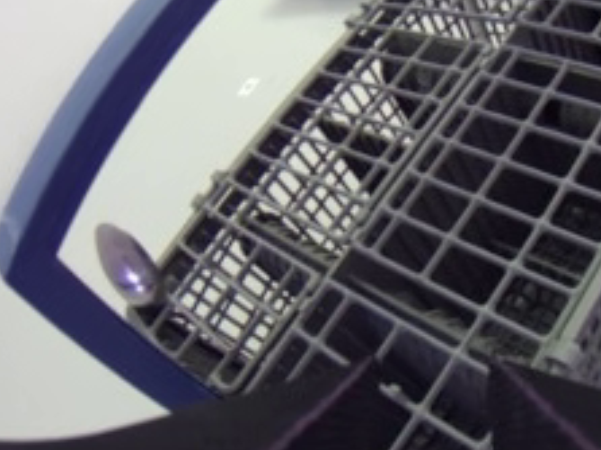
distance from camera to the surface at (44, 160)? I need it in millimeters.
123 mm, roughly.
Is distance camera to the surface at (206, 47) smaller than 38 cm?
no
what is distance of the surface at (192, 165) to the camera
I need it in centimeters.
The depth is 47.2 cm.
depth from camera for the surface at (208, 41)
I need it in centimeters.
Maybe 57.8 cm.
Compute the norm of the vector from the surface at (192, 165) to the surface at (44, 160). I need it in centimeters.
That's roughly 35.2 cm.
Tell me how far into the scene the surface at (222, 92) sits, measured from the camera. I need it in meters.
Looks like 0.508 m.
